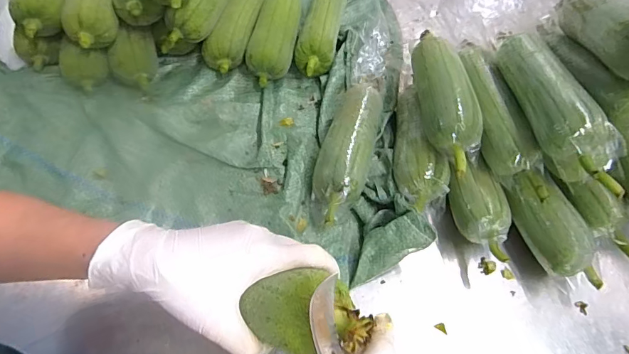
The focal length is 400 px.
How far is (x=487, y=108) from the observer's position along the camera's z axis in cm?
48.4

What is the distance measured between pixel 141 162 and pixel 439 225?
39.8 centimetres

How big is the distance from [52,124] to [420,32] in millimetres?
520

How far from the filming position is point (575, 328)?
0.463 meters

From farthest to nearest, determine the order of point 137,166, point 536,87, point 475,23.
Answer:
1. point 475,23
2. point 137,166
3. point 536,87

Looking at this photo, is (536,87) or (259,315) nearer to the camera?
(259,315)

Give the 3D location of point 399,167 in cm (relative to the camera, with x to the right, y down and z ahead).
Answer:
(10.6, -1.2, 49.8)

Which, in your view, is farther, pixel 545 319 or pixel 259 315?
pixel 545 319

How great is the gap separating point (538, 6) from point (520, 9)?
23 mm

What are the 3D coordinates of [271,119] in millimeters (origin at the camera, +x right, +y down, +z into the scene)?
(-61, -81, 569)

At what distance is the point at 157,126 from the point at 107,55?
129 mm

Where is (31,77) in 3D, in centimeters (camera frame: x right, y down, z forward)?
(-41.0, -14.4, 58.2)

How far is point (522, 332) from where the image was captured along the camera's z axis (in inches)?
18.24

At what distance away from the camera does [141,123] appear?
1.797 feet

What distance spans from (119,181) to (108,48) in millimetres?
196

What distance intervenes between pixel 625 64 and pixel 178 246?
43.6 cm

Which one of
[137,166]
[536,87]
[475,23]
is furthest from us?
[475,23]

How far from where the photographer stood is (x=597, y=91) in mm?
441

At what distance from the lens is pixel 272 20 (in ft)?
1.970

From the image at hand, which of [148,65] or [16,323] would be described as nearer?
[16,323]

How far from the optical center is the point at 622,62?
389 mm

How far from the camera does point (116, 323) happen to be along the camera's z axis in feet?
1.468

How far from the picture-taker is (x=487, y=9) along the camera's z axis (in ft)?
1.975
